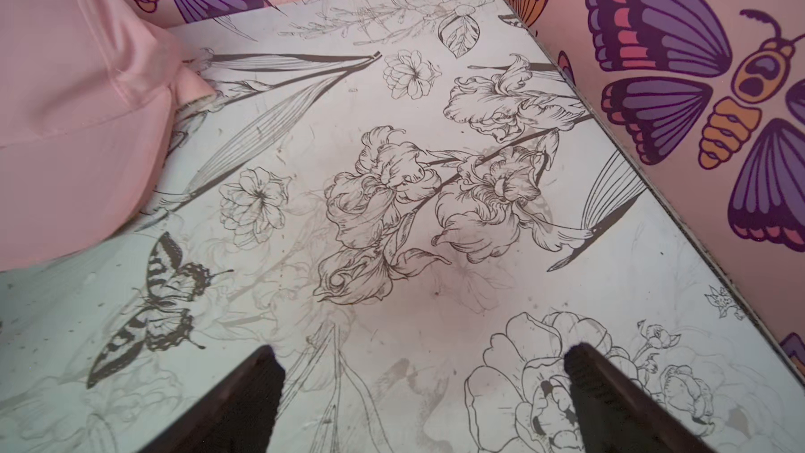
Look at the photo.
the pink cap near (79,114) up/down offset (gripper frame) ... 3.9 centimetres up
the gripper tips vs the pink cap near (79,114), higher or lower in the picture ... Lower
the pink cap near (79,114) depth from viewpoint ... 20.9 centimetres
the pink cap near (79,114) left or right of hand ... Left
